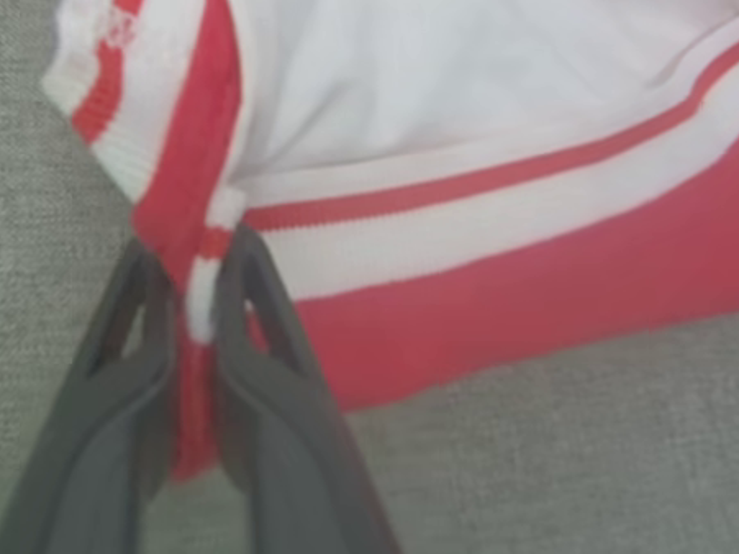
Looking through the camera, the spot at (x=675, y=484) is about 172 millimetres away.
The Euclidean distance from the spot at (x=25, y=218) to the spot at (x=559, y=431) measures 107 millimetres.
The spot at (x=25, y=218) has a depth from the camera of 135 millimetres.
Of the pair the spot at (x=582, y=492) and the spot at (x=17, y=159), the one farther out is the spot at (x=582, y=492).
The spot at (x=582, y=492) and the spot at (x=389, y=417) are 40 millimetres apart.
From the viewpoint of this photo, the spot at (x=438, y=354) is 147 millimetres away.
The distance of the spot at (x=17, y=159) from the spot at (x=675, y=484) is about 140 millimetres.
